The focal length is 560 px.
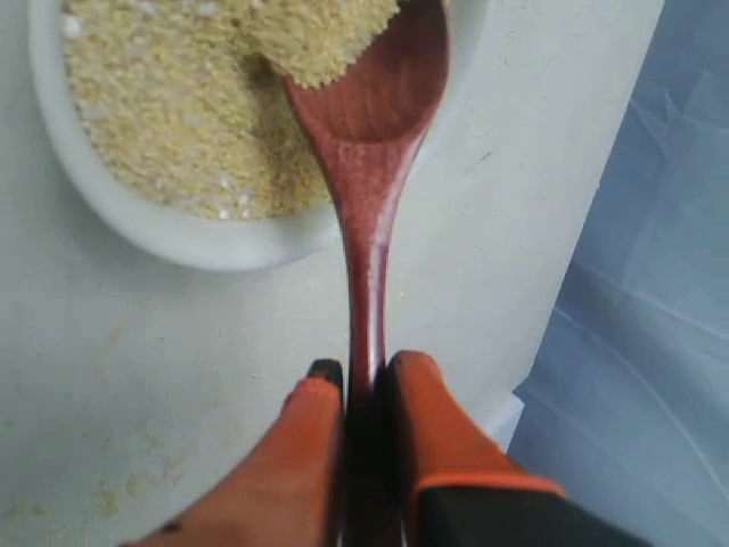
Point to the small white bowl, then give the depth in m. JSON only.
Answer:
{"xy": [171, 234], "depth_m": 0.134}

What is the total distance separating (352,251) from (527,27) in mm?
223

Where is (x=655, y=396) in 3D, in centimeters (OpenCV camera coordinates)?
(35.5, 17.7, 68.8)

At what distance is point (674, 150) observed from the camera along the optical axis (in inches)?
21.39

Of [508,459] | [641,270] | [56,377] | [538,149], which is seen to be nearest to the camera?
[508,459]

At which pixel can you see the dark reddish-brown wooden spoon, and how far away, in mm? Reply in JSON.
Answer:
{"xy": [371, 149], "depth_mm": 119}

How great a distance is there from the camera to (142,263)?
19.9 centimetres

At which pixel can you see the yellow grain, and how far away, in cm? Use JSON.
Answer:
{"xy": [171, 103], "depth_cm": 12.0}

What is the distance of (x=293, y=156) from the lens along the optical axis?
0.160m

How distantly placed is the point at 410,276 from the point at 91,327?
19.3 centimetres

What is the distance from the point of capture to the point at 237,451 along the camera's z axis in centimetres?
31.7

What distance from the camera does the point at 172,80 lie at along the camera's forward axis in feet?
0.385

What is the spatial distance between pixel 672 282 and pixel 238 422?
0.505 m

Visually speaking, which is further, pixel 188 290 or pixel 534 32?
pixel 534 32

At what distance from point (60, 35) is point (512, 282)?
1.396ft

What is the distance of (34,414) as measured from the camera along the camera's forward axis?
0.204 m

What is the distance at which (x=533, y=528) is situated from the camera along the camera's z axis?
0.061 m

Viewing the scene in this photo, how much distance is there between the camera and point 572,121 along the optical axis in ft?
1.258

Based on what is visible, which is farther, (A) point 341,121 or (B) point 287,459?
(A) point 341,121

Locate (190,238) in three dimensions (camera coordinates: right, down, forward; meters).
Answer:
(-0.043, -0.003, 0.139)
